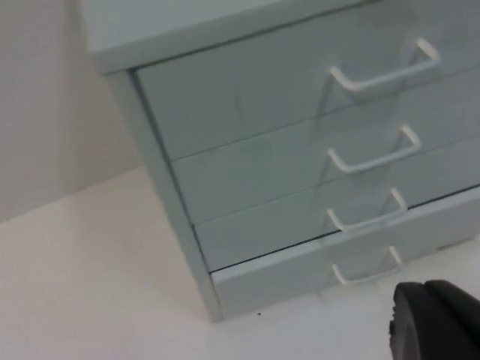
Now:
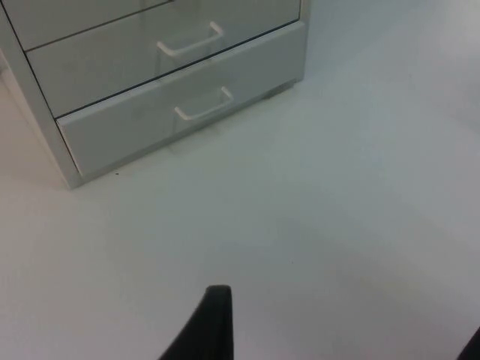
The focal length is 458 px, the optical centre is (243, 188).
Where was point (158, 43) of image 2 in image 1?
[328, 210]
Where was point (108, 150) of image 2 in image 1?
[255, 298]
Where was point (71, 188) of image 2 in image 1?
[212, 322]
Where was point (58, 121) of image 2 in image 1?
[213, 275]
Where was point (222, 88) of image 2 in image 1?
[390, 248]
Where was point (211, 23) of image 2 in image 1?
[392, 190]
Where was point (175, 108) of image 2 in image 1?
[333, 265]
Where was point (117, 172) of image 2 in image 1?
[259, 314]
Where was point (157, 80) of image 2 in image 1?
[320, 241]
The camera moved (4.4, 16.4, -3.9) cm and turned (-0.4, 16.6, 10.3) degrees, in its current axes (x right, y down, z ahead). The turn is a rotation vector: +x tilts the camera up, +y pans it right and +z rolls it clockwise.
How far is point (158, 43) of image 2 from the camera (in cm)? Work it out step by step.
Match in image 1: (328, 210)
Lens distortion: small
Without the rotation = (328, 210) rotated by (0.4, -16.6, -10.3) degrees = (197, 203)
Shift in y = 203 - 43 = 160 px
Pixels from centre = 203 - 188 = 15 px
Depth = (focal length * move down - pixels from centre * move ahead) / shift = (458 * 16.4 - 15 * (-3.9)) / 160 = (7511.2 - (-58.5)) / 160 = 7569.7 / 160 = 47.3 cm
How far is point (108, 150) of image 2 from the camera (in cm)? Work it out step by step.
Match in image 1: (255, 298)
Lens distortion: small
Without the rotation = (255, 298) rotated by (0.4, -16.6, -10.3) degrees = (140, 306)
Shift in y = 306 - 150 = 156 px
Pixels from centre = 306 - 188 = 118 px
Depth = (focal length * move down - pixels from centre * move ahead) / shift = (458 * 16.4 - 118 * (-3.9)) / 156 = (7511.2 - (-460.2)) / 156 = 7971.4 / 156 = 51.1 cm
